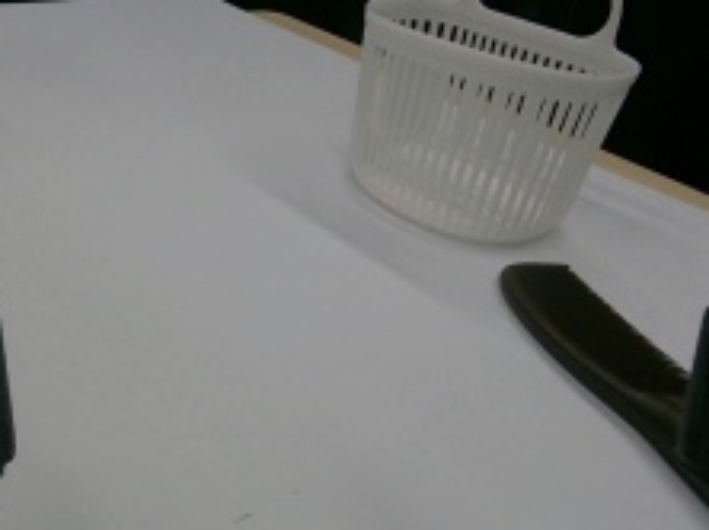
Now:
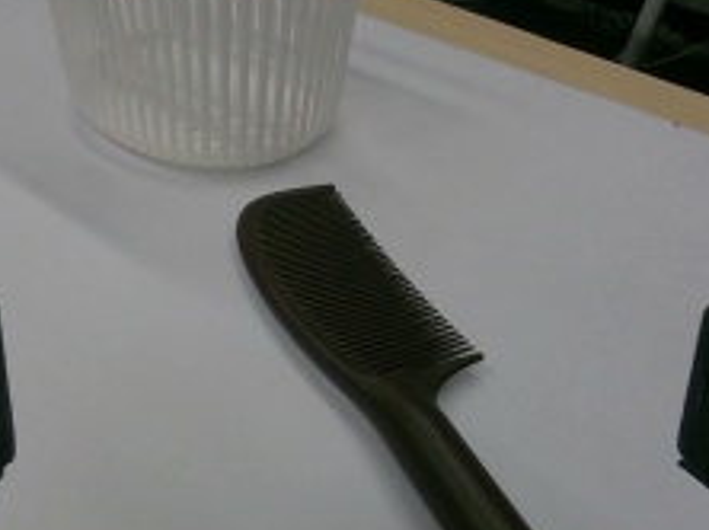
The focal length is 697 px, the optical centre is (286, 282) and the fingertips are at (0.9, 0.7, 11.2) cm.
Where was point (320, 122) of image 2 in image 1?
[552, 220]
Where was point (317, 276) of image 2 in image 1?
[577, 323]
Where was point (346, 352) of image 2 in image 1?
[615, 377]
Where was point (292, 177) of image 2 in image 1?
[531, 254]
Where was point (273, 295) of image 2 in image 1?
[547, 332]
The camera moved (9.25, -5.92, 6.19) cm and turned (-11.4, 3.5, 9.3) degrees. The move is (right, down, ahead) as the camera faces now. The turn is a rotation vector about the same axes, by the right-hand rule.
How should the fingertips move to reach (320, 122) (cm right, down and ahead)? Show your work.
Match in image 1: (552, 220)
Lens distortion: small
With the camera's turn undone = (552, 220) rotated by (11.4, -3.5, -9.3) degrees = (490, 39)
Disparity in x = 490 − 320 = 170 px
Pixels from centre = 490 − 286 = 204 px
Depth = (focal length × move right − pixels from centre × move ahead) / disparity = (697 × 9.25 − 204 × 6.19) / 170 = (6447.25 − 1262.76) / 170 = 5184.49 / 170 = 30.5 cm
Right of the camera = (x − centre x) × depth / focal length = (320 − 286) × 30.5 / 697 = 1.5 cm
Down from the camera = (y − centre y) × depth / focal length = (122 − 282) × 30.5 / 697 = -7.0 cm
Offset = (right, down, depth) − fingertips = (1.5, -7.0, 30.5) − (0.9, 0.7, 11.2) = (0.6, -7.7, 19.3) cm
Would the fingertips close on that exact spot? no
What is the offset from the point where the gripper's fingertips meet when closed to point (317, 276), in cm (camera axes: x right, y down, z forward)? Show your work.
Match in image 1: (577, 323)
Lens distortion: small
With the camera's turn undone = (577, 323) rotated by (11.4, -3.5, -9.3) degrees = (524, 141)
Disparity in x = 524 − 317 = 207 px
Pixels from centre = 524 − 286 = 238 px
Depth = (focal length × move right − pixels from centre × move ahead) / disparity = (697 × 9.25 − 238 × 6.19) / 207 = (6447.25 − 1473.22) / 207 = 4974.03 / 207 = 24.0 cm
Right of the camera = (x − centre x) × depth / focal length = (317 − 286) × 24.0 / 697 = 1.1 cm
Down from the camera = (y − centre y) × depth / focal length = (276 − 282) × 24.0 / 697 = -0.2 cm
Offset = (right, down, depth) − fingertips = (1.1, -0.2, 24.0) − (0.9, 0.7, 11.2) = (0.2, -0.9, 12.8) cm
Would the fingertips close on that exact spot? no
